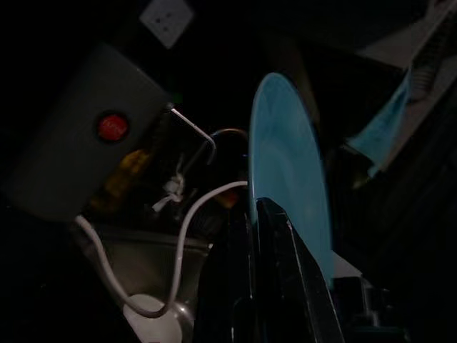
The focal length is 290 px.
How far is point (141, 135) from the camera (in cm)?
40.3
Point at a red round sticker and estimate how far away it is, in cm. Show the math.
Position in the image: (113, 125)
Opposite edges: (98, 127), (128, 127)
Size in pixels = 128 − 98 = 30 px
True size ≈ 3.6 cm
Distance = focal length × true size / size in pixels = 290 × 3.6 / 30 = 34.8 cm
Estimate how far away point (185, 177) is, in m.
0.651
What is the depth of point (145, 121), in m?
0.395
